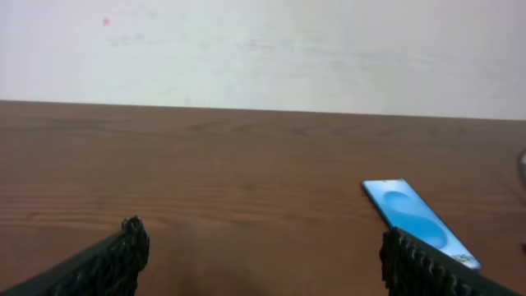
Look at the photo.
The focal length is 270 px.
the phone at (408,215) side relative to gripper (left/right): Right.
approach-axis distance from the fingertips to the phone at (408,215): 0.21 metres.
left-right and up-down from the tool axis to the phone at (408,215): Right: 0.19 metres, then down: 0.16 metres.
